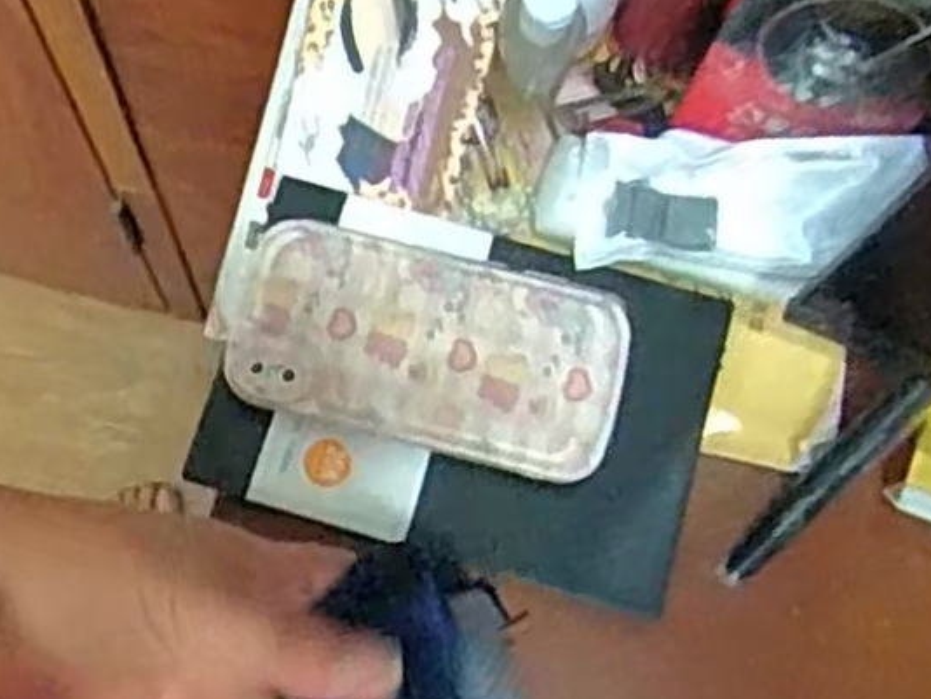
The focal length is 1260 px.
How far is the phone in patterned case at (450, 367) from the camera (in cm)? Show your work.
Endpoints: (230, 300), (620, 403)
Real size ≈ 16.9 cm
Apparent size = √((620 - 230)² + (403 - 300)²) = 403 px
Distance = focal length × real size / apparent size = 1260 × 16.9 / 403 = 52.8 cm
